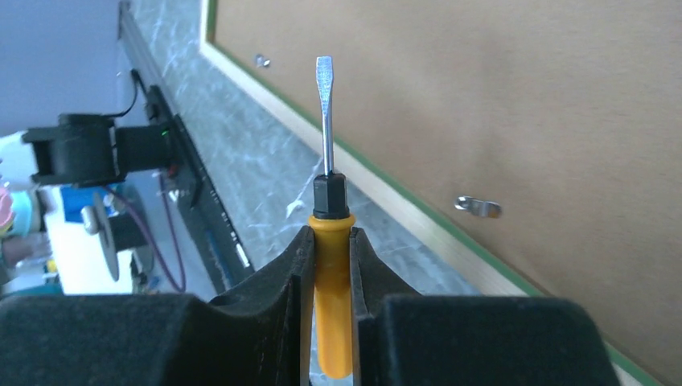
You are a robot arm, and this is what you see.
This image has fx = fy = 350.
**Work out which of the spot at pixel (310, 21) and the spot at pixel (152, 154) is closer to the camera.**
The spot at pixel (310, 21)

**Please tell me the depth of the spot at pixel (351, 55) as seen from the camera. No need to be exact.**
0.21 m

**What's the depth of the spot at pixel (223, 201) in this frame? No need to be exact.**
0.42 m

**Pick the nearer of the spot at pixel (575, 42) and the spot at pixel (141, 118).**
The spot at pixel (575, 42)

**Measure how far the spot at pixel (141, 118) and the spot at pixel (351, 55) are from each other. No need to be exact.**
0.52 m

